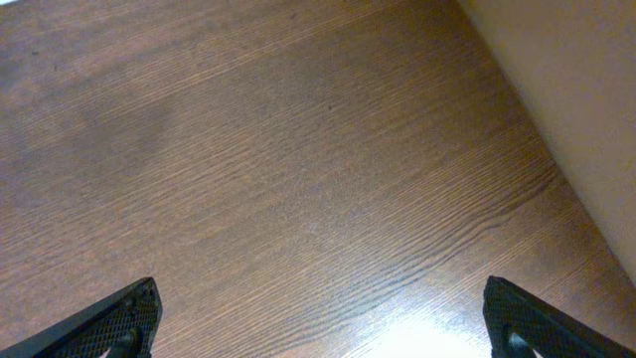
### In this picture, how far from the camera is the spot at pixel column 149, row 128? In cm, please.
About 30.4 cm.

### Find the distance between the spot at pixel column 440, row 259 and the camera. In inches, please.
Roughly 12.6 in from the viewpoint.

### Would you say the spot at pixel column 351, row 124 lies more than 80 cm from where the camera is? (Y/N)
N

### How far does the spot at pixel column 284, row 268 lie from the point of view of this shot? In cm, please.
The depth is 29.7 cm.

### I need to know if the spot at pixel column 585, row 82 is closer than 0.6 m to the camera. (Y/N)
Y

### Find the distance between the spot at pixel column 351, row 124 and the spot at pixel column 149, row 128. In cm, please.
About 19.7 cm, straight-line.

